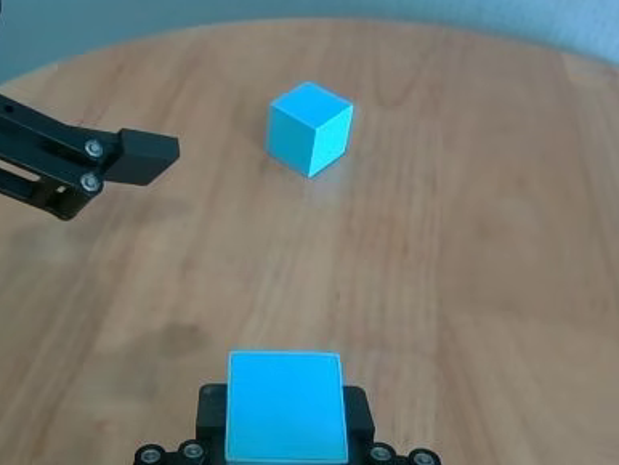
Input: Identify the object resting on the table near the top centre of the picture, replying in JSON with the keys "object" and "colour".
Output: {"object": "cube", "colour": "blue"}
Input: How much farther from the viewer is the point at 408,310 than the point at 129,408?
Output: Roughly 4.9 cm
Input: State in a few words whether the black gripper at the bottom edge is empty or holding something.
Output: Holding something
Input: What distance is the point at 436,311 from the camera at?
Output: Roughly 27.3 cm
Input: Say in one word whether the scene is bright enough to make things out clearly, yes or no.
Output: Yes
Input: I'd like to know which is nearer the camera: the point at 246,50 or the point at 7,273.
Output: The point at 7,273
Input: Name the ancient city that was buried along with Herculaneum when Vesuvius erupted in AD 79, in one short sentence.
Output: The city was Pompeii.
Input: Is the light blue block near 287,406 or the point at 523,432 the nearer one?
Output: The light blue block near 287,406
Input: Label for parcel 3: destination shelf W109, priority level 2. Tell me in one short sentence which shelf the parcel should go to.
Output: The parcel should go to shelf W109.
